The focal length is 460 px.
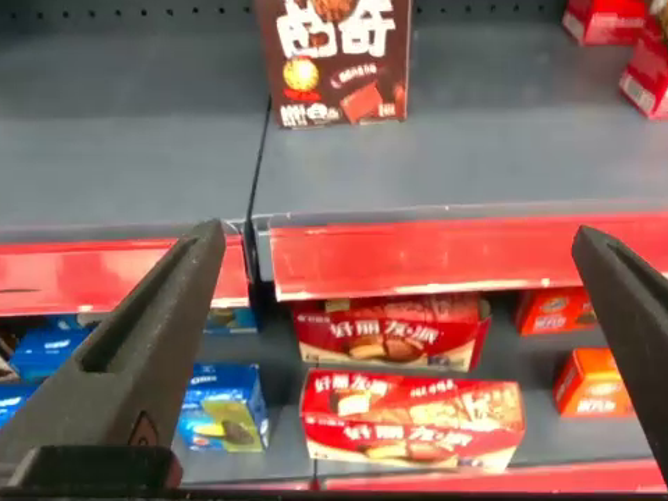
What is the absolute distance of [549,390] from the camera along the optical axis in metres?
0.592

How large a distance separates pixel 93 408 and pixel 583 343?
692 mm

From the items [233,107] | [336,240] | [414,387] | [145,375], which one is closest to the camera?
[145,375]

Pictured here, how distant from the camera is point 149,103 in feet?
1.203

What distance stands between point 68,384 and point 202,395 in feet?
1.501

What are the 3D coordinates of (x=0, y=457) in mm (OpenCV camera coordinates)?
(-45, 28, 65)

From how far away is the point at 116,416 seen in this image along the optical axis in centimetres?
7.1

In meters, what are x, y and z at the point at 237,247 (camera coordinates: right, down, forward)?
(-0.054, -0.002, 0.264)

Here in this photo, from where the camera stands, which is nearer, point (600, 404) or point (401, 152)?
point (401, 152)

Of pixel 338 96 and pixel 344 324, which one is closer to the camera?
pixel 338 96

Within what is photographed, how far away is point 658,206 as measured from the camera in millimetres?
250

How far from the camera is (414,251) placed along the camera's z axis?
0.263 meters

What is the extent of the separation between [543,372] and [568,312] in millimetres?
93

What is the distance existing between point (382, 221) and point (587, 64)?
0.271 metres

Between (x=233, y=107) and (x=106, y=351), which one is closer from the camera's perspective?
(x=106, y=351)

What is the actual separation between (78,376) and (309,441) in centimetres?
49.1

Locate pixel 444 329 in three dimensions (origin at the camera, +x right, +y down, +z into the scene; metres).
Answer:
(0.142, 0.100, 0.572)

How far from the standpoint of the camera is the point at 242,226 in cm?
26.4

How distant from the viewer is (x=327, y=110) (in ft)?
1.083

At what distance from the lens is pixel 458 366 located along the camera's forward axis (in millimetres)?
617

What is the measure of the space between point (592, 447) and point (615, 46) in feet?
1.519

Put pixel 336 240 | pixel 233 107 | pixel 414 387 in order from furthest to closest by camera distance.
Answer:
pixel 414 387
pixel 233 107
pixel 336 240

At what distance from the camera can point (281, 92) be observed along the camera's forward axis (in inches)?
12.52
